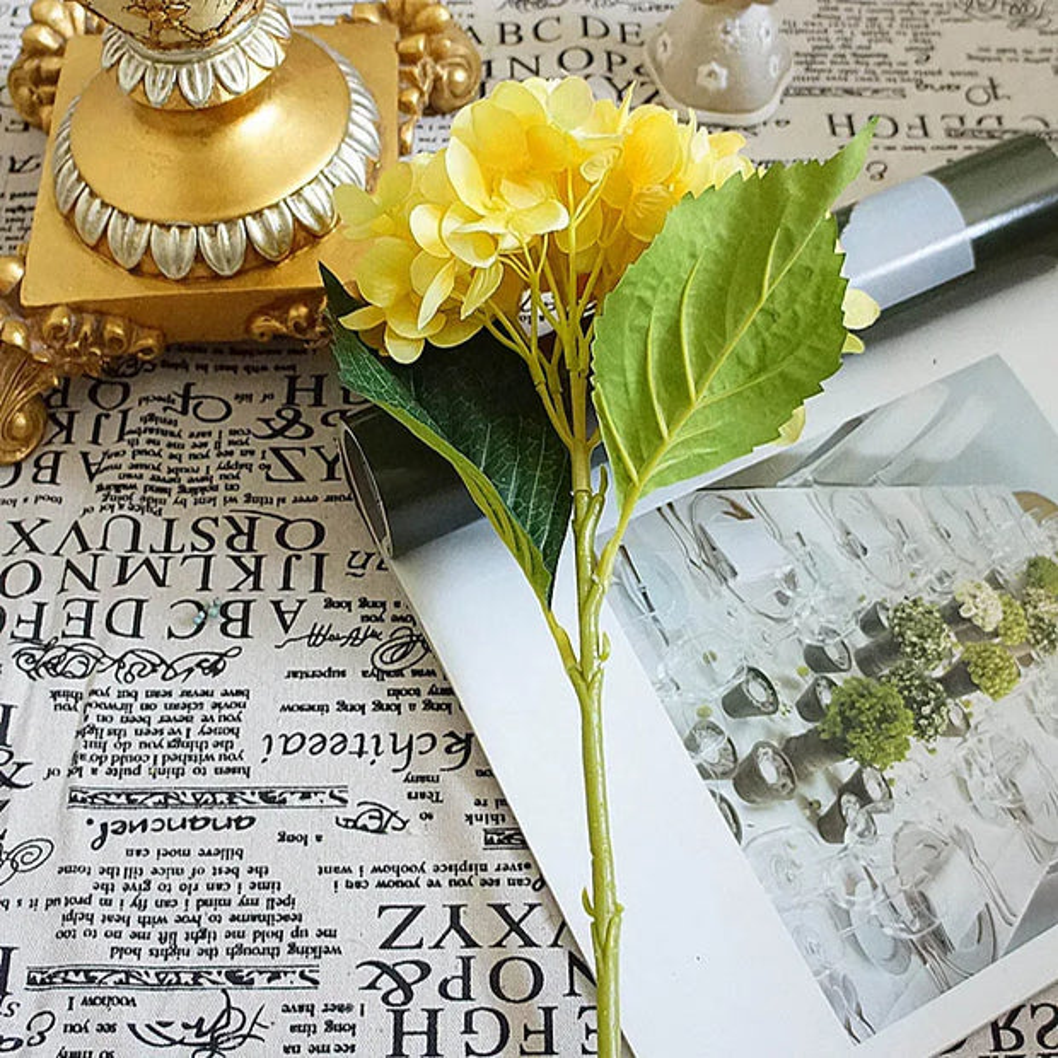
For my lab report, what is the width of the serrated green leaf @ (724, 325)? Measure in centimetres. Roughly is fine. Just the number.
8
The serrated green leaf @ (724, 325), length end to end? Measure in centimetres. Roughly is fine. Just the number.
15
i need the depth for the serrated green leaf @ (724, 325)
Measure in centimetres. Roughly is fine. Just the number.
71
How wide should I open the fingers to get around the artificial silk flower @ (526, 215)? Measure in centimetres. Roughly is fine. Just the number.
16
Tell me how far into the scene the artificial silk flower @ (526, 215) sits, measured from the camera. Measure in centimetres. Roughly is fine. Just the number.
71
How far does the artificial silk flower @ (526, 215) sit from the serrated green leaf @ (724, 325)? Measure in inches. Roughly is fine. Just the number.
3
